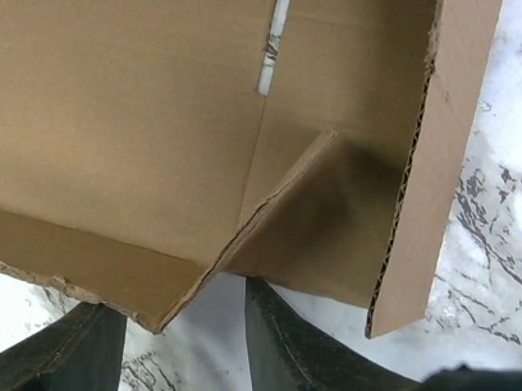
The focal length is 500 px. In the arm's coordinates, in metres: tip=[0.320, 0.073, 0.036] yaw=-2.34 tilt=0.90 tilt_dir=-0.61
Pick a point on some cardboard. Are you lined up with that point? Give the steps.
Cardboard: pixel (24, 99)
Spot straight below the gripper: (183, 289)
Gap right in the image ≈ -0.064 m
Gap up in the image ≈ 0.068 m
Image right, in the arm's axes = (cos(yaw), sin(yaw)) = (cos(-2.34), sin(-2.34)) = (-0.696, -0.718)
Image up, in the arm's axes = (-sin(yaw), cos(yaw)) = (0.718, -0.696)
Move = gap right × image right + gap up × image up = -0.064 × (-0.696, -0.718) + 0.068 × (0.718, -0.696) = (0.093, -0.001) m
Goal = tip + move = (0.320, 0.073) + (0.093, -0.001) = (0.413, 0.072) m
Distance to move = √(0.093² + (-0.001)²) = 0.093 m
Lined up (within 0.02 m)? 0.093 ≥ 0.02, so no
